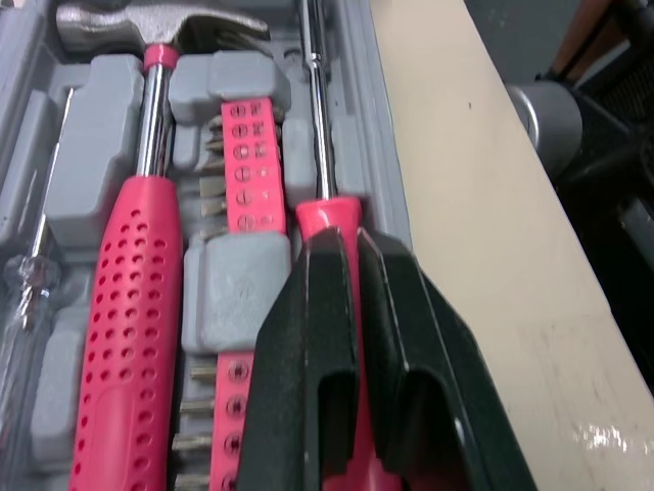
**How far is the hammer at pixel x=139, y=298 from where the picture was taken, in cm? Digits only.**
10

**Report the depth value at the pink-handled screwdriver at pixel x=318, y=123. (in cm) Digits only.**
12

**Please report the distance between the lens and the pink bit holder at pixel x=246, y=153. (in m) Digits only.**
0.11

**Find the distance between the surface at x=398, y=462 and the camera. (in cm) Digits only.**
7

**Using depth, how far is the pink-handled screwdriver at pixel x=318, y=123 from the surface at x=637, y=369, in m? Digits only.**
0.11

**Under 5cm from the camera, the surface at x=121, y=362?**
no

